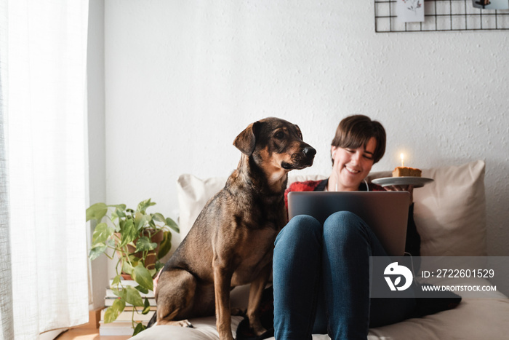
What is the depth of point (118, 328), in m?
1.92
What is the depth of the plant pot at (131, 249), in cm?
194.8
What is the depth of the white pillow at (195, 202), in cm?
179.7
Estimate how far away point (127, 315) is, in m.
1.91
